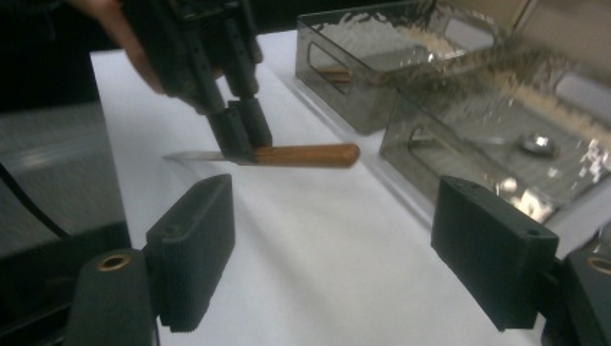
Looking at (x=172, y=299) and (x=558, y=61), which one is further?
(x=558, y=61)

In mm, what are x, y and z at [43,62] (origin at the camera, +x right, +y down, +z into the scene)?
(-887, -375, 1057)

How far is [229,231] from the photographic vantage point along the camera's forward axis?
0.092m

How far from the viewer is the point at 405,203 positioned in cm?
28.7

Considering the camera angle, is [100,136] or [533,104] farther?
[100,136]

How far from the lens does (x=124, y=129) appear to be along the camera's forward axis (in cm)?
32.0

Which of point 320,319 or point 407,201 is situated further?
point 407,201

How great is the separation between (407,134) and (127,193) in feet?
0.819

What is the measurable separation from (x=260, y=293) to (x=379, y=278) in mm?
89

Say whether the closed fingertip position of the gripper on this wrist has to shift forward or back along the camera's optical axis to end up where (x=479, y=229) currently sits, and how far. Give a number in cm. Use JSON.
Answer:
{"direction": "back", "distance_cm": 3.4}

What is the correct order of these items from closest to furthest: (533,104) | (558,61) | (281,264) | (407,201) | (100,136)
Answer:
(281,264) → (407,201) → (558,61) → (533,104) → (100,136)

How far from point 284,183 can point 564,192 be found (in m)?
0.283

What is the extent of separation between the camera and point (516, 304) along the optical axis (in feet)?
0.227

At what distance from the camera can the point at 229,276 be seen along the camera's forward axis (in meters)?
0.224

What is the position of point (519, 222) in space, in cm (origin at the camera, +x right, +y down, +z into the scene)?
(4.9, 1.1, 7.1)

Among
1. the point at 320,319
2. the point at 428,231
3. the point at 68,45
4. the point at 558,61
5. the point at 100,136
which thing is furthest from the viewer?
the point at 100,136

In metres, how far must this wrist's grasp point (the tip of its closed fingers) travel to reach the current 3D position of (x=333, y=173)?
0.194

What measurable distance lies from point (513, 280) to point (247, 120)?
18.6cm

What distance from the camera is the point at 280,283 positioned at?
0.734 ft

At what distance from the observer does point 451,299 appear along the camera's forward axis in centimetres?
22.8

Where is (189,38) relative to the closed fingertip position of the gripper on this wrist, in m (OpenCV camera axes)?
(-0.072, -0.080, 0.058)

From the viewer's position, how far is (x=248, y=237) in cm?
24.7

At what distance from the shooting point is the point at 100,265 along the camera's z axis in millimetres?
62

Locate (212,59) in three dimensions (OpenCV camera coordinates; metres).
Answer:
(-0.063, -0.077, 0.212)

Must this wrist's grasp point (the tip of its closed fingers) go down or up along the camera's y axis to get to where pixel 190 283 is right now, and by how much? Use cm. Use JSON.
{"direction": "down", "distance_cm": 1.7}

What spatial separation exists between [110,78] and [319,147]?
1.073ft

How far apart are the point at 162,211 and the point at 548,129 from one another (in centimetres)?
45.4
